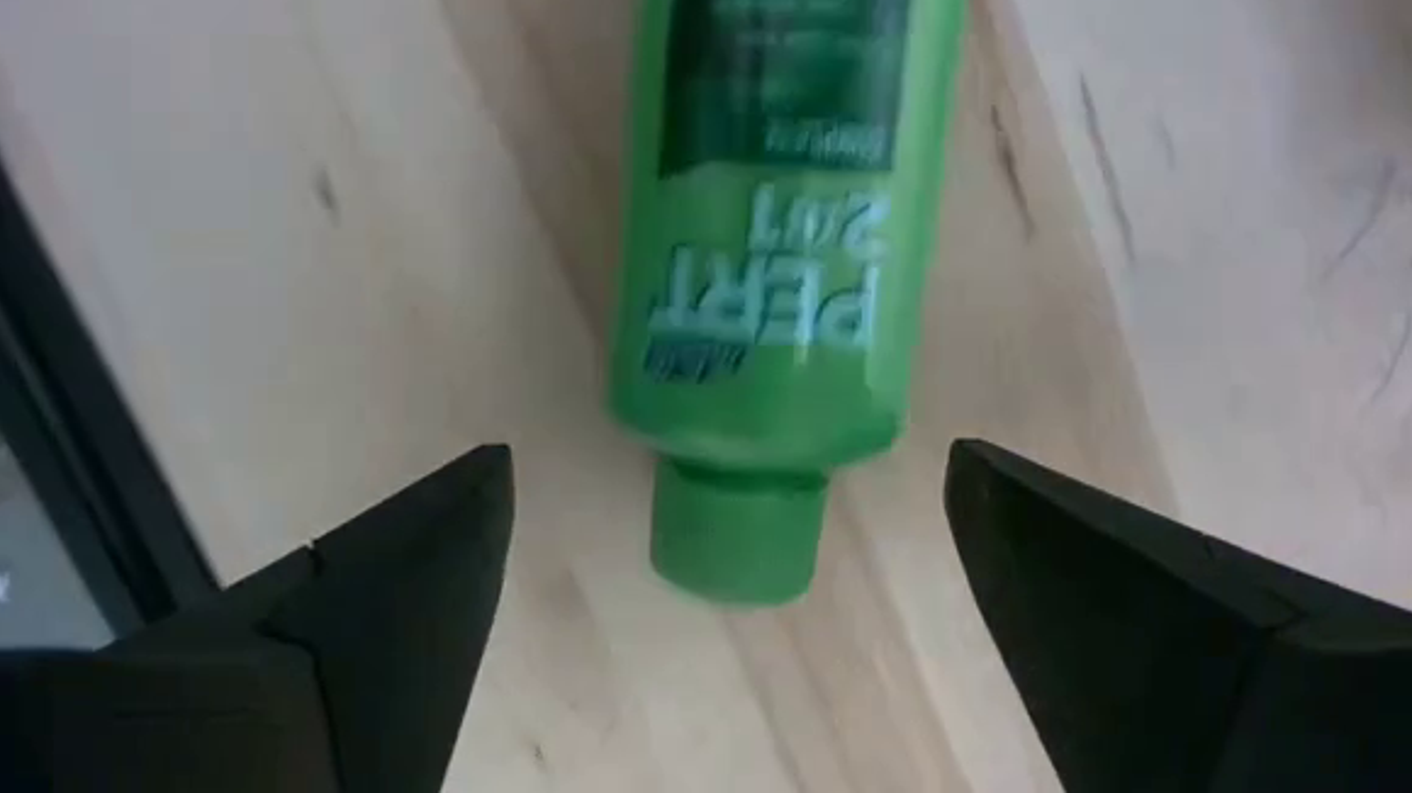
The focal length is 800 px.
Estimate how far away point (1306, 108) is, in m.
0.107
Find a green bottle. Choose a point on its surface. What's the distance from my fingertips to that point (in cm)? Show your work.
Where the fingertips would meet: at (749, 488), depth ≈ 10.9 cm
Green bottle: at (804, 6), depth ≈ 8.3 cm
Ahead = object depth - fingertip depth = 8.3 - 10.9 = -2.6 cm
Right of the fingertips ≈ 0.3 cm
Down from the fingertips ≈ -5.5 cm
Straight-line distance = sqrt(ahead^2 + right^2 + down^2) = sqrt((-2.6)^2 + 0.3^2 + (-5.5)^2) = 6.1 cm
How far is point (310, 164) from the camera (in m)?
0.112
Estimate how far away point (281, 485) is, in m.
0.121
